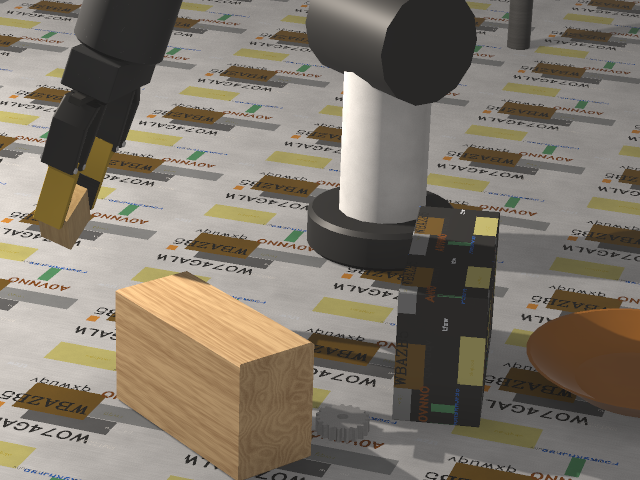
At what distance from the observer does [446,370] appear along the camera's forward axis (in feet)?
4.456

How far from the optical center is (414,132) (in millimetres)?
1622

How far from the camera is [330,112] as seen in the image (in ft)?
6.680

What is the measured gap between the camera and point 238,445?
127.5 cm

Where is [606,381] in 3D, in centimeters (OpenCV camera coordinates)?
(21.9, 10.8, 144.0)

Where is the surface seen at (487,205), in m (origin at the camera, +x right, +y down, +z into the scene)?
(0.159, -0.033, 1.791)

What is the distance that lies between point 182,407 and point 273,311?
0.242 m

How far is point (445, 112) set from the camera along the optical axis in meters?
2.048

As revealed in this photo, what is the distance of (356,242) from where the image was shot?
1626 mm

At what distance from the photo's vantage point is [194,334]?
1.295 meters

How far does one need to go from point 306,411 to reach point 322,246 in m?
0.363

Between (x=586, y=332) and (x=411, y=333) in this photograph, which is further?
(x=586, y=332)

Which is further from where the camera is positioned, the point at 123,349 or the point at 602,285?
the point at 602,285

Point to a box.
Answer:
(445, 317)

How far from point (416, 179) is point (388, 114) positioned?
0.228 feet

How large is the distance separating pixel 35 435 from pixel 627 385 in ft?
1.470

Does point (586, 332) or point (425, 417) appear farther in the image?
point (586, 332)

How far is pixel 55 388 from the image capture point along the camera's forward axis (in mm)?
1410
